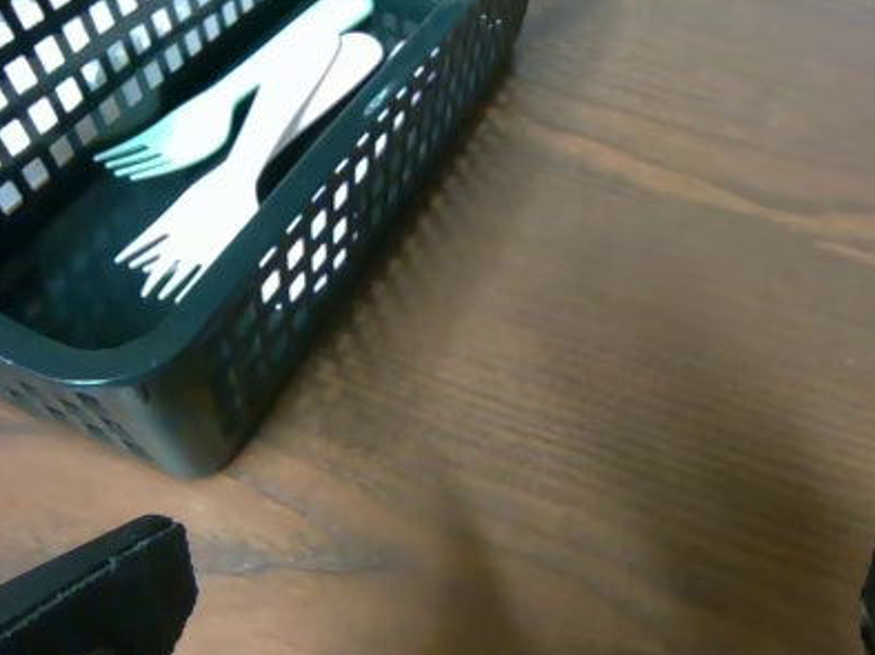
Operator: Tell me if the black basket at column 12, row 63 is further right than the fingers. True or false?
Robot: False
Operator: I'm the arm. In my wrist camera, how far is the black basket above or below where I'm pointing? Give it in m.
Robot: 0.052 up
